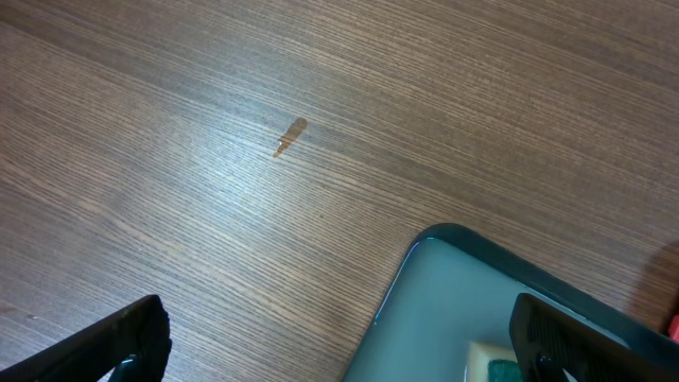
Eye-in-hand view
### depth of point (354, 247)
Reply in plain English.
Along the camera's viewing axis, point (354, 247) is 245 mm out.

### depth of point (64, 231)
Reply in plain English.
Along the camera's viewing axis, point (64, 231) is 247 mm out.

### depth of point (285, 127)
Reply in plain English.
Along the camera's viewing axis, point (285, 127) is 257 mm out.

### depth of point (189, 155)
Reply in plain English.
Along the camera's viewing axis, point (189, 155) is 254 mm out.

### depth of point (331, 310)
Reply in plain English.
Along the camera's viewing axis, point (331, 310) is 239 mm out.

